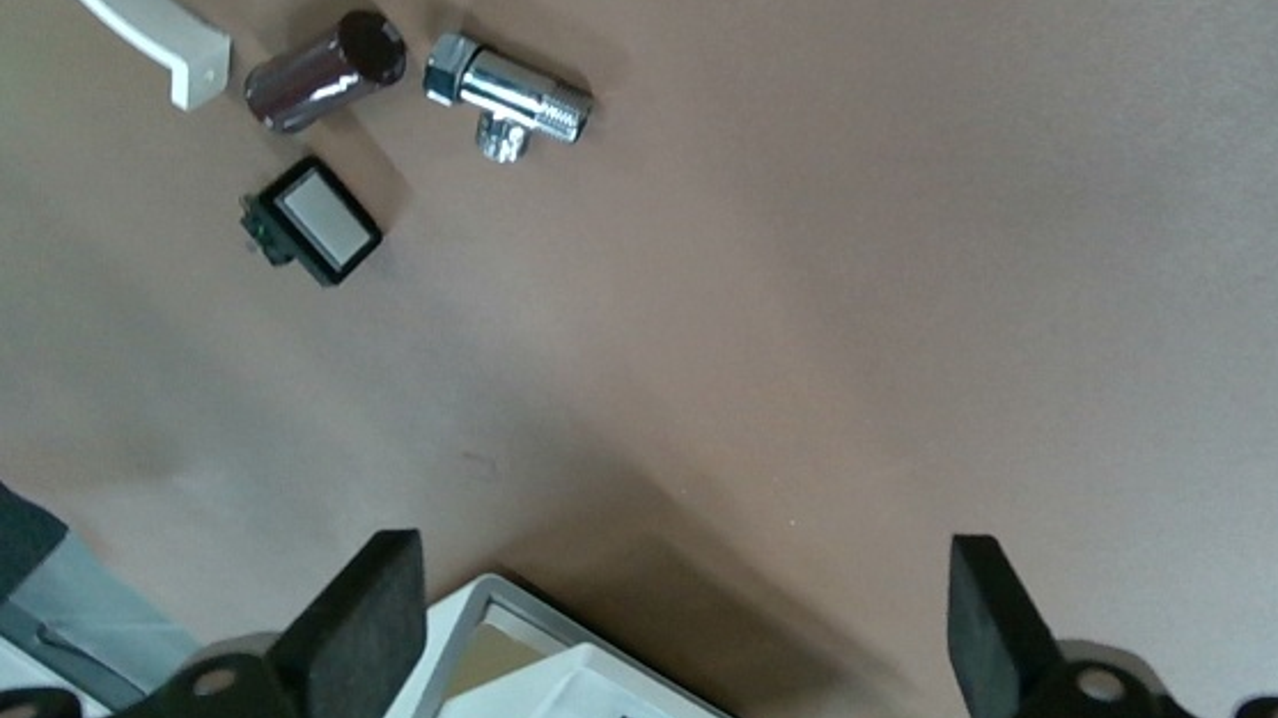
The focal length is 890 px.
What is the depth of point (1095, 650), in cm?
13.2
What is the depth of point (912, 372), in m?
0.376
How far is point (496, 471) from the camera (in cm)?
51.2
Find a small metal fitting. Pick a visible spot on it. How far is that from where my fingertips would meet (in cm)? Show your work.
Where the fingertips would meet: at (685, 582), depth ≈ 16.4 cm
Small metal fitting: at (521, 99), depth ≈ 31.9 cm
Ahead = object depth - fingertip depth = 31.9 - 16.4 = 15.5 cm
Right of the fingertips ≈ -6.8 cm
Down from the fingertips ≈ -11.5 cm
Distance = √(ahead² + right² + down²) = √(15.5² + (-6.8)² + (-11.5)²) = 20.5 cm
